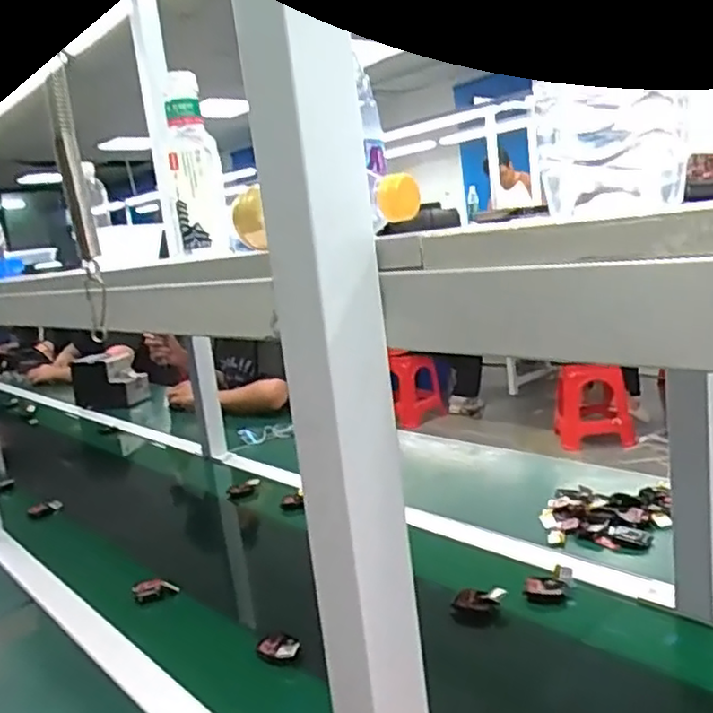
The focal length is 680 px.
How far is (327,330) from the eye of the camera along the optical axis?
0.328 meters

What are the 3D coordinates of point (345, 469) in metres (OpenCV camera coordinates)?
(-0.005, 0.057, 0.341)

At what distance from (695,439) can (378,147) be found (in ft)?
1.415

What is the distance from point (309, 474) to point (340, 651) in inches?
3.95

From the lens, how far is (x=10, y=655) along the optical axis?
76.2 cm

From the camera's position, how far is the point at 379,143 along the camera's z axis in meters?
0.736

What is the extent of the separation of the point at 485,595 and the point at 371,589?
433 millimetres

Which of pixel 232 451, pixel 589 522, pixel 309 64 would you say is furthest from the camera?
pixel 232 451

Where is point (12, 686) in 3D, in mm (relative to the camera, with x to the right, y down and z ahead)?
(-352, 338, 698)

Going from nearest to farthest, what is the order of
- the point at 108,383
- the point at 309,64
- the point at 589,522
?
the point at 309,64 → the point at 589,522 → the point at 108,383

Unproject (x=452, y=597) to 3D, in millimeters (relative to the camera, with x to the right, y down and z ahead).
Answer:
(109, 274, 776)

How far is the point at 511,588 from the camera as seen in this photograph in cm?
76.7

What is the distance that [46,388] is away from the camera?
7.943 ft

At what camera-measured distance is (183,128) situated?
2.436 feet

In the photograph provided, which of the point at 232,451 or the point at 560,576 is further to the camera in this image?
the point at 232,451

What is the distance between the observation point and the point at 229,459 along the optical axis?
4.442 ft

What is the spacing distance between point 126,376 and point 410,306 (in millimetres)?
1617

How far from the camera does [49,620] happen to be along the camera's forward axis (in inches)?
32.30

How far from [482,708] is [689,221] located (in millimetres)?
610

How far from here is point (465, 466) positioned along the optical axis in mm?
1152

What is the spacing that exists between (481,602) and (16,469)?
2.213m

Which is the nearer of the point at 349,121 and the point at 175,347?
the point at 349,121

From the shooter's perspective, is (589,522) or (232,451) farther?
(232,451)
